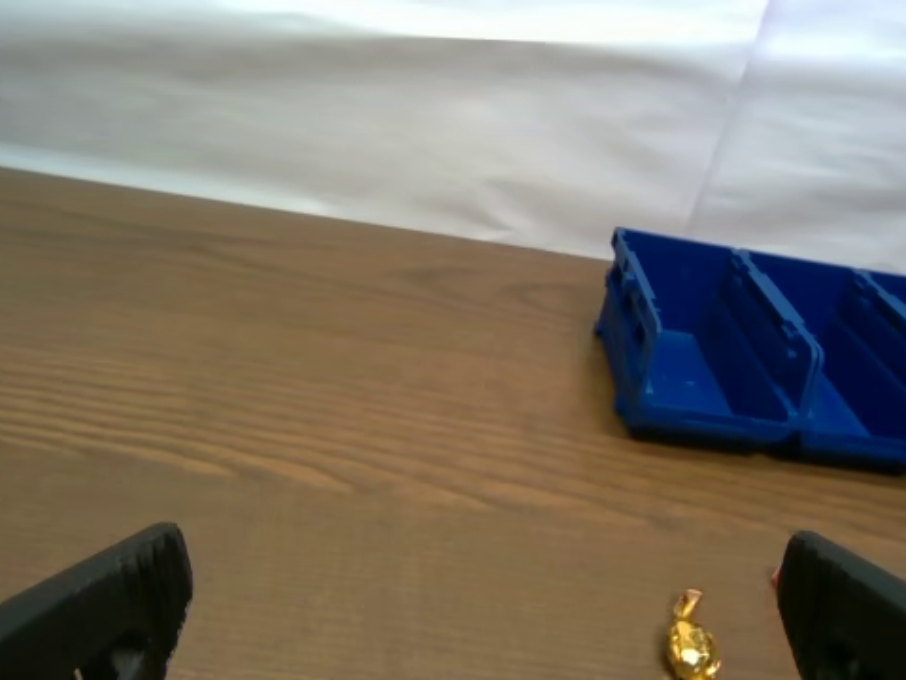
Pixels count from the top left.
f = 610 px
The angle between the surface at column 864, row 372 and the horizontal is 89°.
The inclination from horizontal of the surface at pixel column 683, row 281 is 88°.
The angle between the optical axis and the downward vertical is 57°.
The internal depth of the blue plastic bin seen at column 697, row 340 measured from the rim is 79 mm.
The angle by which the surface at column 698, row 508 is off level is 0°.
